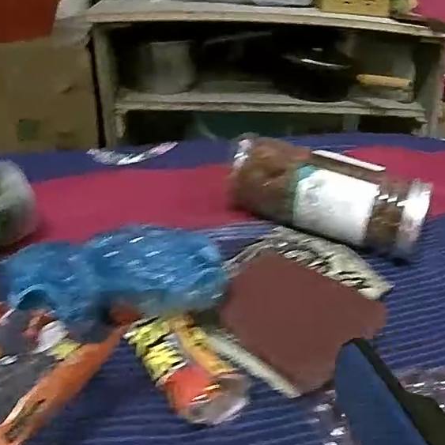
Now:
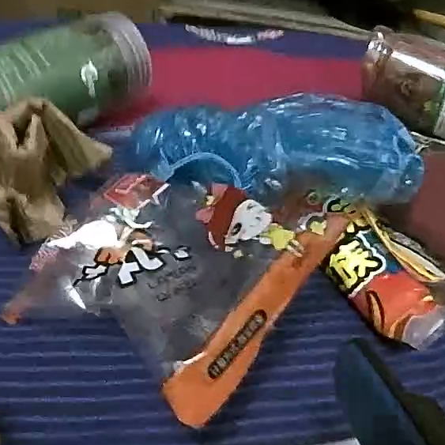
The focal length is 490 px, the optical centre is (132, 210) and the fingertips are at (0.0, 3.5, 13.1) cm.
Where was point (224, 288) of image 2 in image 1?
[22, 385]
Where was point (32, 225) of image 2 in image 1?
out of view
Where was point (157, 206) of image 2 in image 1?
[5, 325]
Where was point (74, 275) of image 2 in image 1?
out of view
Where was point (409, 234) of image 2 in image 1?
[228, 330]
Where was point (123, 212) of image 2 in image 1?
out of view
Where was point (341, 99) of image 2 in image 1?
[159, 227]
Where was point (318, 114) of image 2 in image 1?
[132, 244]
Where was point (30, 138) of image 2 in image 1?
out of view
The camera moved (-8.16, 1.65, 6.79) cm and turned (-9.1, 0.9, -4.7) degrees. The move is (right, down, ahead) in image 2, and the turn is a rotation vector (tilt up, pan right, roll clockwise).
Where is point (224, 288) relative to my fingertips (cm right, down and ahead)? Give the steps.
Match in image 1: (22, 385)
Lens distortion: significant, but it mostly cancels in the depth
With the camera's turn undone = (22, 385) rotated by (9.1, -0.9, 4.7) degrees = (8, 292)
Parallax in x = 8 - 224 = -216 px
Pixels from centre = 8 - 132 = -124 px
Depth = (focal length × move right - pixels from centre × move ahead) / parallax = (490 × (-8.16) - (-124) × 6.79) / (-216) = (-3998.4 - (-841.96)) / (-216) = -3156.44 / (-216) = 14.6 cm
Right of the camera = (x - centre x) × depth / focal length = (224 - 132) × 14.6 / 490 = 2.7 cm
Down from the camera = (y - centre y) × depth / focal length = (288 - 210) × 14.6 / 490 = 2.3 cm
From the fingertips = (right, down, depth) - fingertips = (2.7, 2.3, 14.6) - (0.0, 3.5, 13.1) = (2.7, -1.2, 1.5) cm
Would the fingertips close on that exact spot? no
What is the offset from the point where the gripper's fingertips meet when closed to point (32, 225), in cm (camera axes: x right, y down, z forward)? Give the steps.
Match in image 1: out of view, so can't triangulate
Depth ≈ 19.8 cm
Right of the camera = (x - centre x) × depth / focal length = (32 - 132) × 19.8 / 490 = -4.0 cm
Down from the camera = (y - centre y) × depth / focal length = (225 - 210) × 19.8 / 490 = 0.6 cm
From the fingertips = (right, down, depth) - fingertips = (-4.0, 0.6, 19.8) - (0.0, 3.5, 13.1) = (-4.0, -2.9, 6.7) cm
Would the fingertips close on that exact spot? no
